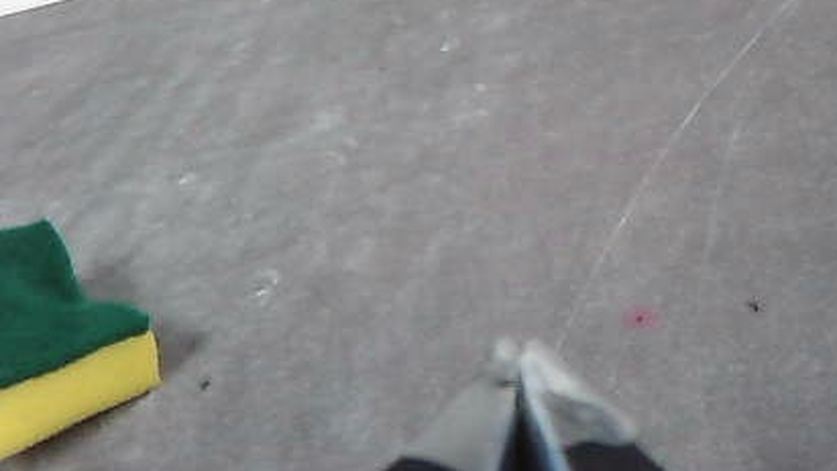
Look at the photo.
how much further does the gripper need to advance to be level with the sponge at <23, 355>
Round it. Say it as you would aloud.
Seventeen centimetres
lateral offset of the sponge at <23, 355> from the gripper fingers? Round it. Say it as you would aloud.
Left by seventeen centimetres
